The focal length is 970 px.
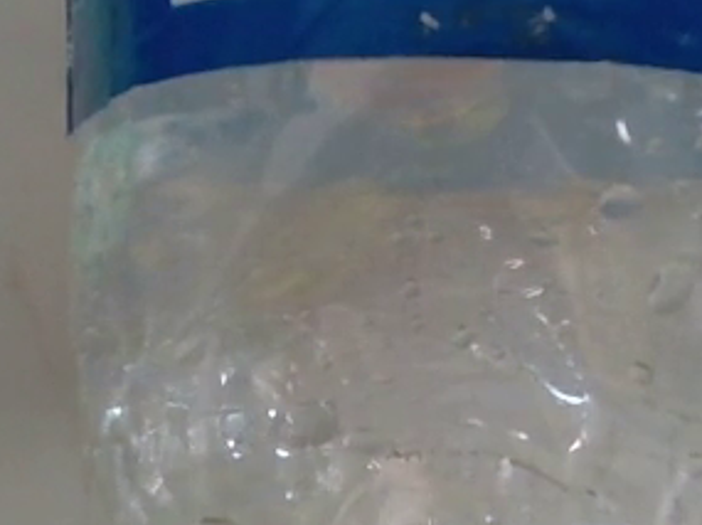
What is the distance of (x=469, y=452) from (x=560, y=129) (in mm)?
23

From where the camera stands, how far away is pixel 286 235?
0.07 metres

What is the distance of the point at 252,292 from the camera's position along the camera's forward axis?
7.2cm

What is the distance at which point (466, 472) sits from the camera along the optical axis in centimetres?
6.5

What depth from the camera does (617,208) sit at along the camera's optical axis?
69 mm

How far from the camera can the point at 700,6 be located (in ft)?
0.22

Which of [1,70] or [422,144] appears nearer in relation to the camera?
[422,144]

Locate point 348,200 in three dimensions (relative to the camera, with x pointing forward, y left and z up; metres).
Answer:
(0.071, 0.000, 0.004)

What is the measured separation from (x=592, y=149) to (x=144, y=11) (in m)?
0.03

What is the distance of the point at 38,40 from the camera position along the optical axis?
29.0 centimetres

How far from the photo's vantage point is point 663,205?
6.9 centimetres

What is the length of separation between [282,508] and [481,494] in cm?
1.4

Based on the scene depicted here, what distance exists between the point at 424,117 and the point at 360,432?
0.02 metres

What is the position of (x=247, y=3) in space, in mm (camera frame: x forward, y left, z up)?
(68, 7, 17)

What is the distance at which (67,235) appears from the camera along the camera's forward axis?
0.27m

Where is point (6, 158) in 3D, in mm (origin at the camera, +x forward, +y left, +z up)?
(284, 96, 28)

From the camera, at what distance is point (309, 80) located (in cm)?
7.0

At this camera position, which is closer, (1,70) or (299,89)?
(299,89)
